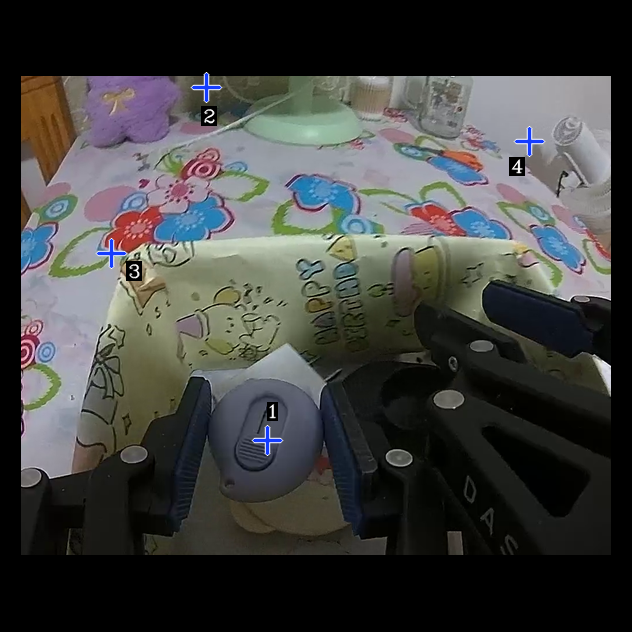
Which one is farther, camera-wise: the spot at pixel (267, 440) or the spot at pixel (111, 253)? Of the pair the spot at pixel (267, 440) and the spot at pixel (111, 253), the one farther out is the spot at pixel (111, 253).
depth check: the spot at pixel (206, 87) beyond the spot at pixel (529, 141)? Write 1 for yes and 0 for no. 0
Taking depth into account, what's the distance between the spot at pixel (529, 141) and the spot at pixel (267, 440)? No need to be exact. The spot at pixel (529, 141) and the spot at pixel (267, 440) sit about 96 cm from each other.
